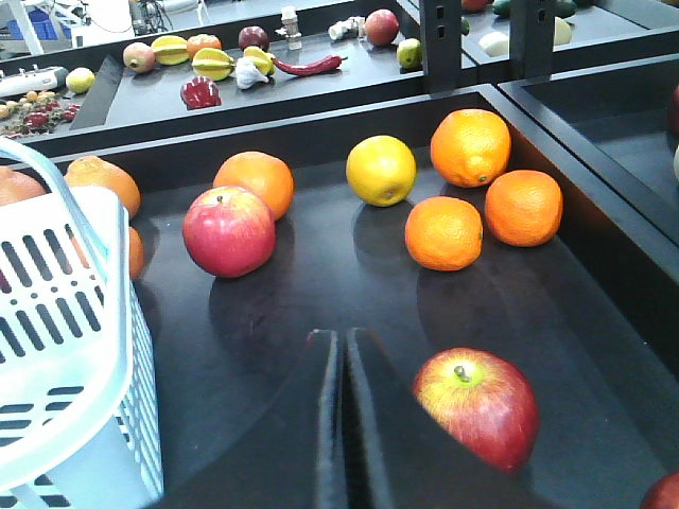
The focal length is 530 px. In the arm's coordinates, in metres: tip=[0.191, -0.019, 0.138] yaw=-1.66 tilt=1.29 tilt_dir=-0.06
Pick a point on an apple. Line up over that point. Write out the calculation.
Apple: at (476, 405)
Where the gripper would land: below the picture
Error right in the picture: about 0.066 m
Error up in the picture: about 0.104 m
Picture right, in the arm's axes = (cos(yaw), sin(yaw)) = (cos(-1.66), sin(-1.66)) = (-0.089, -0.996)
Picture up, in the arm's axes = (-sin(yaw), cos(yaw)) = (0.996, -0.089)
Move = error right * picture right + error up * picture up = 0.066 * (-0.089, -0.996) + 0.104 * (0.996, -0.089) = (0.098, -0.075) m
New position = tip + move = (0.191, -0.019) + (0.098, -0.075) = (0.289, -0.094) m
Distance to move = sqrt(0.098^2 + (-0.075)^2) = 0.123 m
Lined up before the move (within 0.02 m)? 0.123 >= 0.02, so no
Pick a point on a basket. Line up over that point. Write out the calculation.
Basket: at (118, 319)
Where the gripper would land: below the picture
Error right in the picture: about -0.128 m
Error up in the picture: about 0.126 m
Picture right, in the arm's axes = (cos(yaw), sin(yaw)) = (cos(-1.66), sin(-1.66)) = (-0.089, -0.996)
Picture up, in the arm's axes = (-sin(yaw), cos(yaw)) = (0.996, -0.089)
Move = error right * picture right + error up * picture up = -0.128 * (-0.089, -0.996) + 0.126 * (0.996, -0.089) = (0.137, 0.116) m
New position = tip + move = (0.191, -0.019) + (0.137, 0.116) = (0.328, 0.097) m
Distance to move = sqrt(0.137^2 + 0.116^2) = 0.180 m
Lined up before the move (within 0.02 m)? 0.180 >= 0.02, so no
